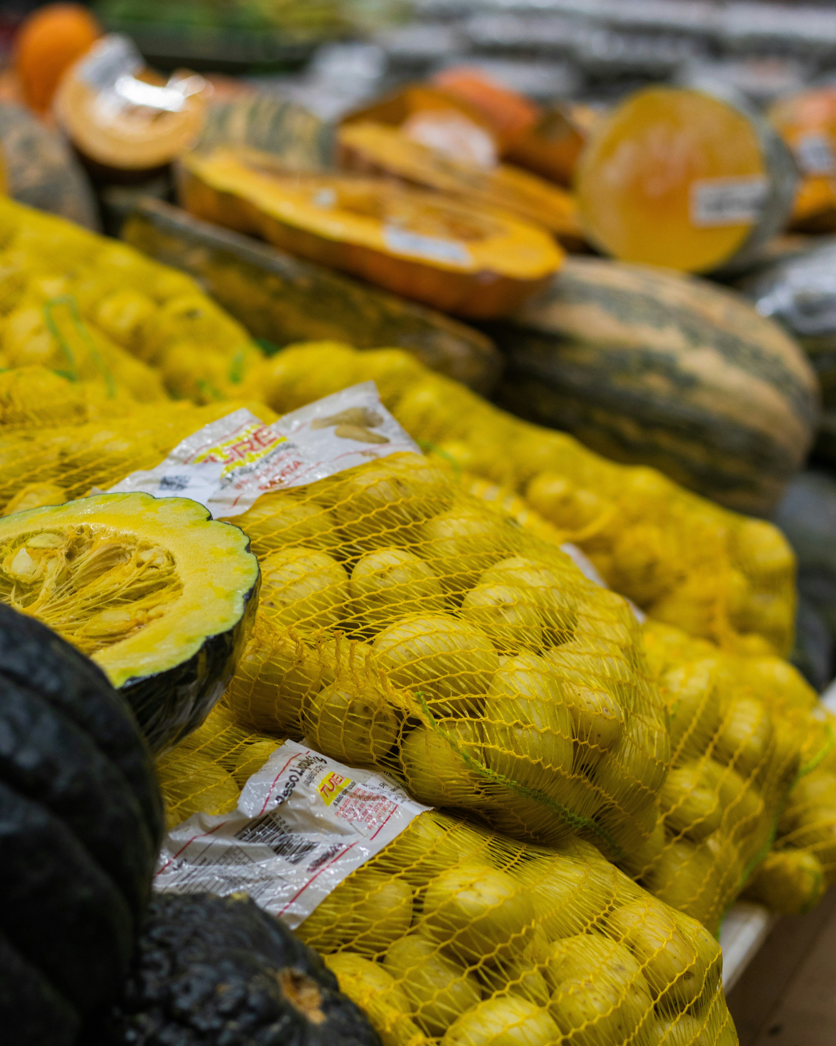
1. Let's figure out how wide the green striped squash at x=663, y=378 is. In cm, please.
17cm
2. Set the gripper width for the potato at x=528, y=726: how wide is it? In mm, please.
43mm
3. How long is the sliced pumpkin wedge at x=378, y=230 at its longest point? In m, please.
0.30m
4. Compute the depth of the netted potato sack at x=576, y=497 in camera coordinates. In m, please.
0.89m
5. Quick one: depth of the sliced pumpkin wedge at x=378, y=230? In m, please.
1.04m
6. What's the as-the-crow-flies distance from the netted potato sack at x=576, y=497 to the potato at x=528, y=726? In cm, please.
28cm
